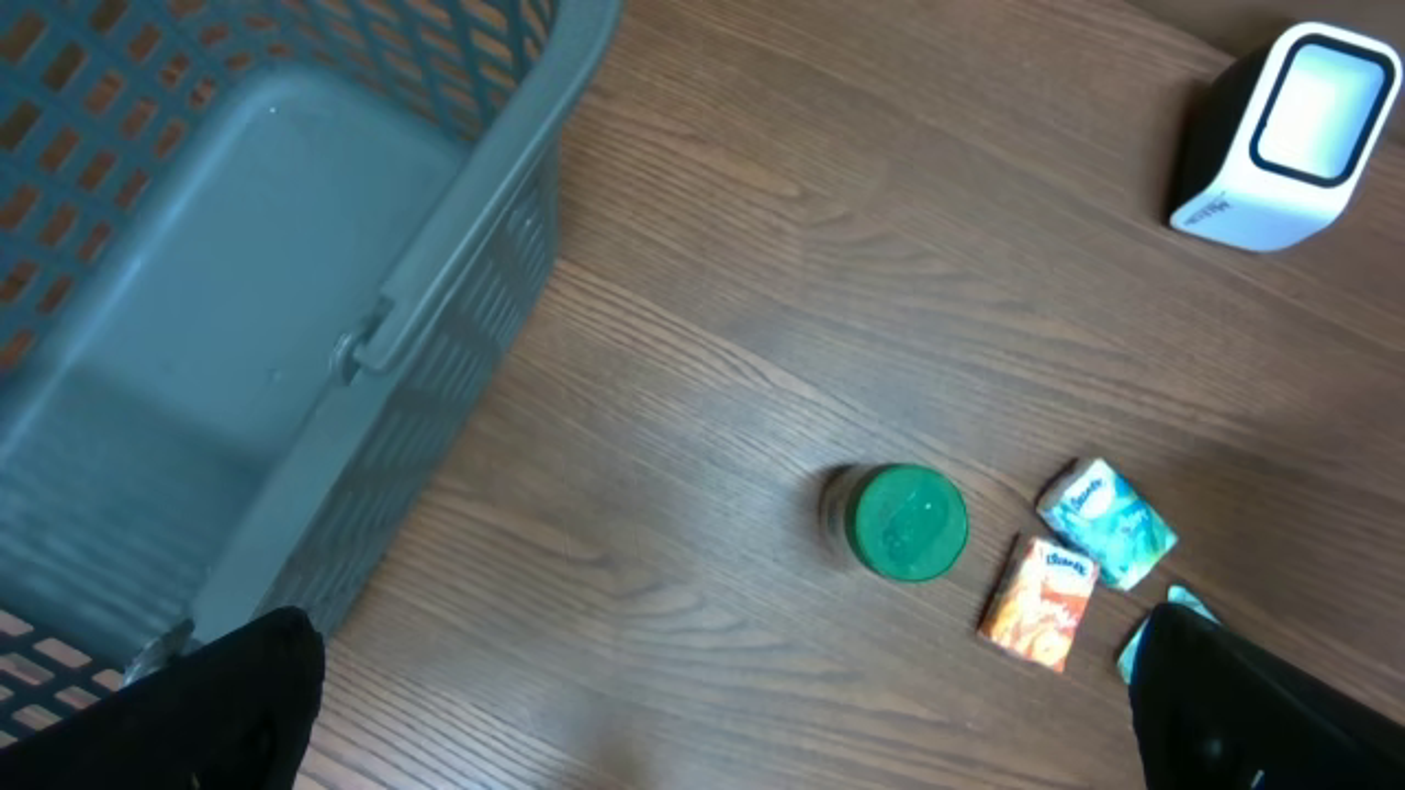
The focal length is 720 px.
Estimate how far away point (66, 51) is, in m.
0.375
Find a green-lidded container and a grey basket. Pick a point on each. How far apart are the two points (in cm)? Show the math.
Green-lidded container: at (894, 525), depth ≈ 39.4 cm
Grey basket: at (271, 292), depth ≈ 46.2 cm
Difference across the image ≈ 41.2 cm
Depth difference = 46.2 - 39.4 = 6.8 cm
Total distance = √(difference across the image² + depth difference²) = √(41.2² + 6.8²) = 41.8 cm
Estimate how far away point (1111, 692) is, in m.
0.480
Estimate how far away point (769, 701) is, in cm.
46.2
